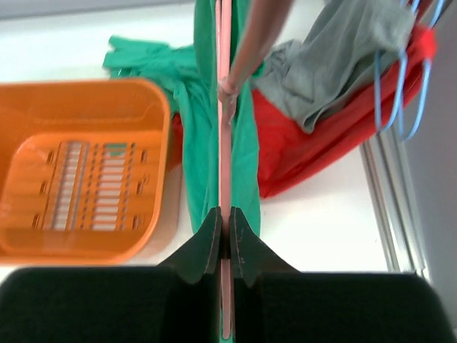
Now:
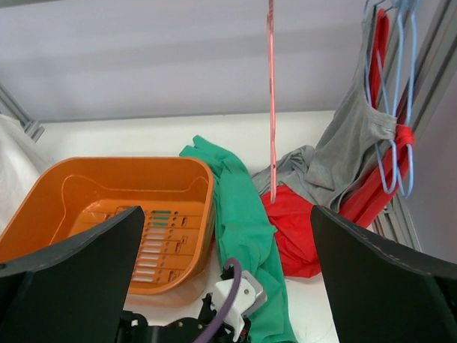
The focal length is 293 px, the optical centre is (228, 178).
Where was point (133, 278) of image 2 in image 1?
[94, 227]
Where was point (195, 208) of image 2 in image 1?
[155, 138]
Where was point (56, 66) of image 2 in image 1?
out of view
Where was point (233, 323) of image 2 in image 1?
hidden
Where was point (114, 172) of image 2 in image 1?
[40, 100]
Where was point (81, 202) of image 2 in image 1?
[10, 139]
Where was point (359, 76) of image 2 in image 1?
out of view
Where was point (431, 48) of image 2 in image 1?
out of view
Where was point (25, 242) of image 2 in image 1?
out of view
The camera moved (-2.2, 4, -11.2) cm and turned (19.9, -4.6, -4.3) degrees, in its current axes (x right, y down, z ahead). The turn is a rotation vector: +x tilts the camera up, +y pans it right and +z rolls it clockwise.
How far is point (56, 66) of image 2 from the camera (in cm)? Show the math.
Same point in image 1: out of view, so can't triangulate
Estimated depth ≈ 87.7 cm
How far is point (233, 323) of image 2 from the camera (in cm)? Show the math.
Same point in image 1: hidden, so can't triangulate
Estimated depth ≈ 35.3 cm
